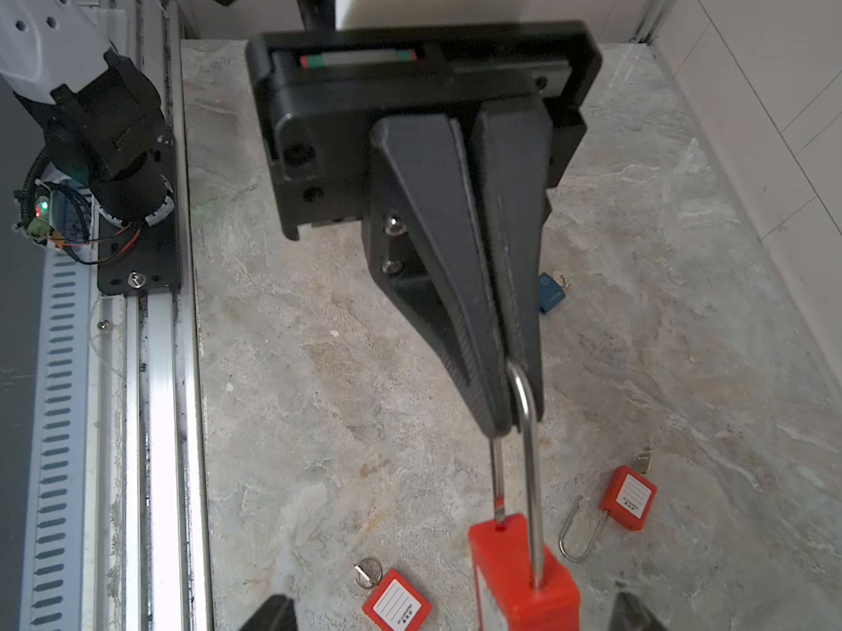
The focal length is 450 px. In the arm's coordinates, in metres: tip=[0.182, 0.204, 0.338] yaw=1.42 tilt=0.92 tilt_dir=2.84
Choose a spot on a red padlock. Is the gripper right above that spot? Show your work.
Red padlock: pixel (528, 620)
Where the gripper would land: (359, 602)
Error right in the picture ≈ 0.028 m
Error up in the picture ≈ -0.001 m
Picture right, in the arm's axes = (cos(yaw), sin(yaw)) = (cos(1.42), sin(1.42)) = (0.150, 0.989)
Picture up, in the arm's axes = (-sin(yaw), cos(yaw)) = (-0.989, 0.150)
Move = error right · picture right + error up · picture up = 0.028 · (0.150, 0.989) + (-0.001) · (-0.989, 0.150) = (0.005, 0.028) m
Goal = tip + move = (0.182, 0.204) + (0.005, 0.028) = (0.187, 0.232) m
Distance to move = √(0.005² + 0.028²) = 0.028 m
Lined up (within 0.02 m)? 0.028 ≥ 0.02, so no
